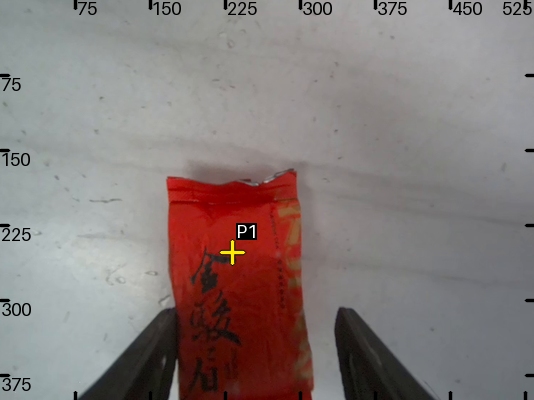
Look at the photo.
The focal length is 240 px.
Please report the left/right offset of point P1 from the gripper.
Something like 1.0cm left.

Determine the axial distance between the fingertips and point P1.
That'd be 0.5cm.

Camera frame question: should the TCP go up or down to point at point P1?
Needs to go up.

